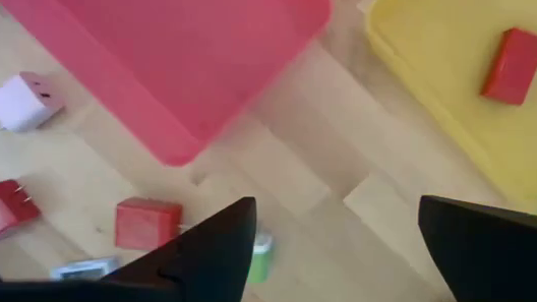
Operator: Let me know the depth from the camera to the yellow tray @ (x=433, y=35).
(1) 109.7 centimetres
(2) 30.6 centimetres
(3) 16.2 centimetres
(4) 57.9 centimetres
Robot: 2
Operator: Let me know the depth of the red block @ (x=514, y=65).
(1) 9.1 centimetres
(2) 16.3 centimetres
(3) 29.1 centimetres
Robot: 3
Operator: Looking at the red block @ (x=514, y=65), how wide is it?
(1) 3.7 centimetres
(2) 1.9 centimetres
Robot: 1
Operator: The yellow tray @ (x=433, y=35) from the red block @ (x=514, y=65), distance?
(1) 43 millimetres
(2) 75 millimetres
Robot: 2
